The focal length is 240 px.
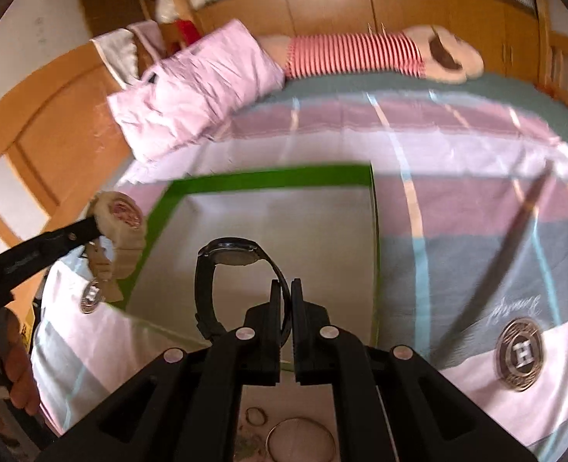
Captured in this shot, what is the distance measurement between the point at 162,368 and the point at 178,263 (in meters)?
0.271

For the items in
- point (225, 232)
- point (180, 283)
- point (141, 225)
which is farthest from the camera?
point (225, 232)

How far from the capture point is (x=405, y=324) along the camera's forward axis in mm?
188

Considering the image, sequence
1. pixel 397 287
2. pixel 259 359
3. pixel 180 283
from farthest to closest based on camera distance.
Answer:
pixel 180 283 > pixel 397 287 > pixel 259 359

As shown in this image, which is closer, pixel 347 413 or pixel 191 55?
pixel 347 413

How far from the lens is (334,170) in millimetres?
253

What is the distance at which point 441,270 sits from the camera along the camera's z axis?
0.687ft

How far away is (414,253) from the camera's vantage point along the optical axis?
233mm

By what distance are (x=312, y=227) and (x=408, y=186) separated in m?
0.151

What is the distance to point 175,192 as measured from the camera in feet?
1.065

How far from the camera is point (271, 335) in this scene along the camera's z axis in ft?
0.263

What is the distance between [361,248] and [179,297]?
8.84 inches

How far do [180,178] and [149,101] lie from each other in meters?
0.460

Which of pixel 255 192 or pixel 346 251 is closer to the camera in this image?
pixel 346 251

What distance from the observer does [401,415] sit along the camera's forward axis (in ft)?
0.151

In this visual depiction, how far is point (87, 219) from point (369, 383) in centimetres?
19.1

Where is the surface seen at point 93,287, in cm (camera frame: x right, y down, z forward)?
(-34.4, 10.4, 31.7)

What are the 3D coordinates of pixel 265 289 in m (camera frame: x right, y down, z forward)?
(-0.019, 0.062, 0.248)

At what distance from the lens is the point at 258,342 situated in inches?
3.02

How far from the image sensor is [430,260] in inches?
8.70

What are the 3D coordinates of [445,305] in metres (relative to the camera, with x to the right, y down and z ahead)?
(0.158, 0.074, 0.186)

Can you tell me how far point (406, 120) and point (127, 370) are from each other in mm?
644
